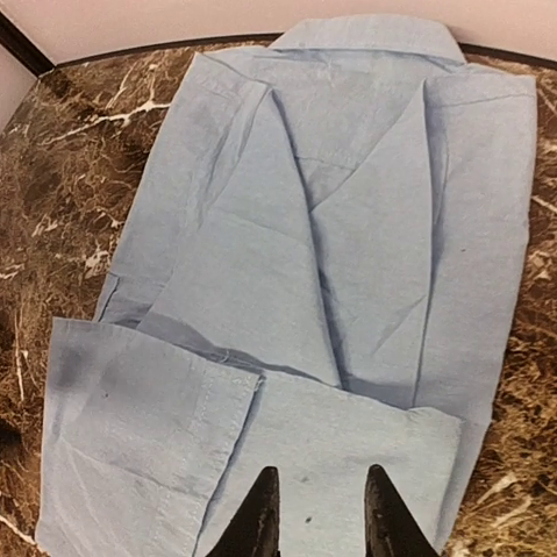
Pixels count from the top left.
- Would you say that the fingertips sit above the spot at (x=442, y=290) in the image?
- No.
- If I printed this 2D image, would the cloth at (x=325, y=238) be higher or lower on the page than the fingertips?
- In the 2D image, the cloth at (x=325, y=238) appears higher than the fingertips.
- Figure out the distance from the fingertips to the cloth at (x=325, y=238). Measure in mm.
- It's 151 millimetres.
